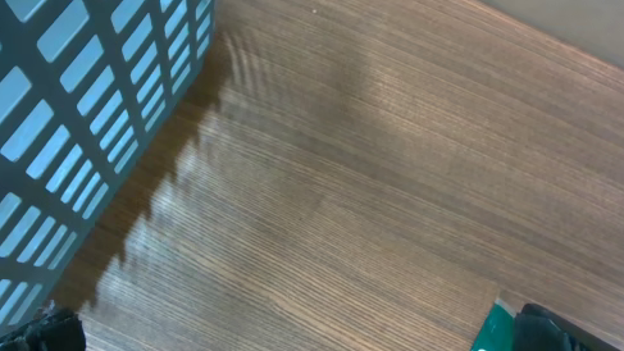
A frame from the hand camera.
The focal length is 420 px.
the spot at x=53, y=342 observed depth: 8 cm.
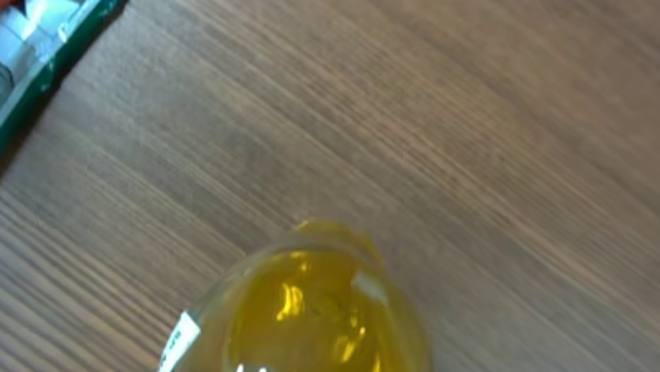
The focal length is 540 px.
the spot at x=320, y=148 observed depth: 26 cm.
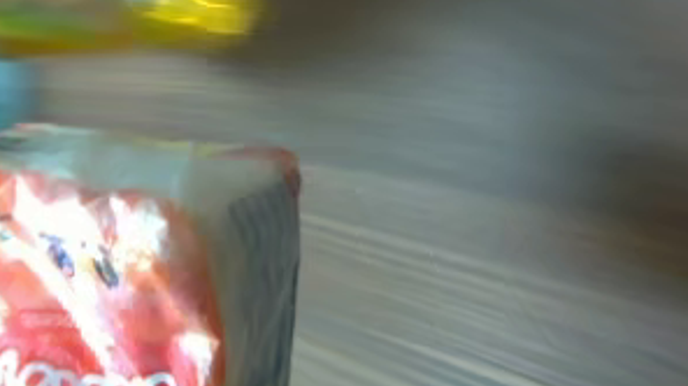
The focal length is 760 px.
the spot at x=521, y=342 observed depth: 16 cm.
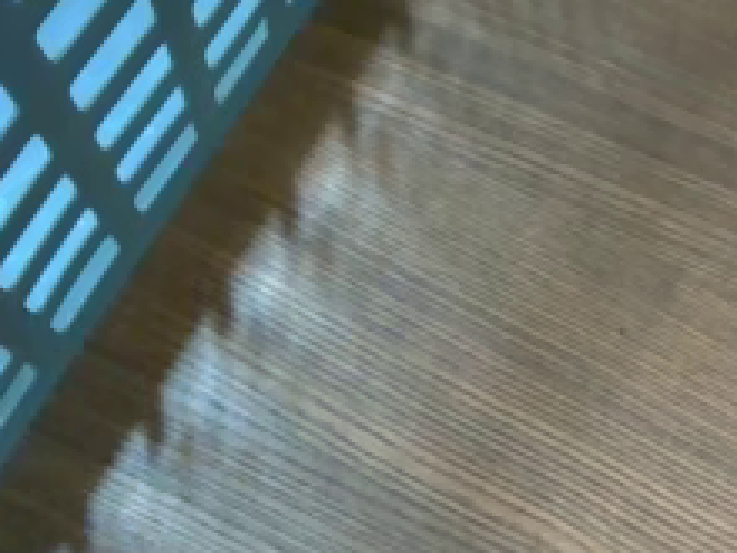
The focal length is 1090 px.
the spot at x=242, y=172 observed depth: 36 cm.
